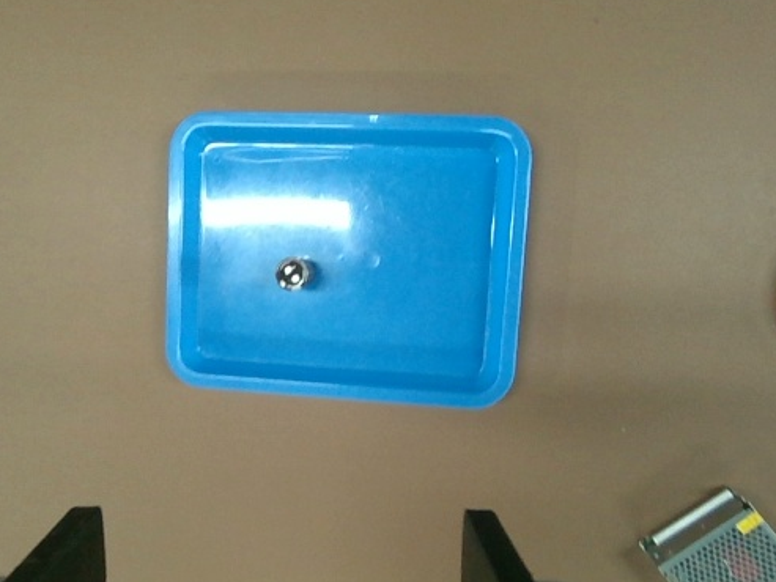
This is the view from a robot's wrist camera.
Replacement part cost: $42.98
Which way should the end effector shift to line up with the blue tray at (348,379), left or right? Reply in plain English.
From what I can see, right.
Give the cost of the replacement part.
$42.98
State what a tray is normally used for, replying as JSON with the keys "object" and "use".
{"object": "tray", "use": "holding or carrying items"}
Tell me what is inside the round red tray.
The tray is blue and rectangular; it holds a small metallic object.
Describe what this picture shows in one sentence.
A blue rectangular tray with a small shiny round object in it sits on a brown surface, with two dark gripper fingers at the bottom edge and a metal box with a perforated cover in the bottom right corner.
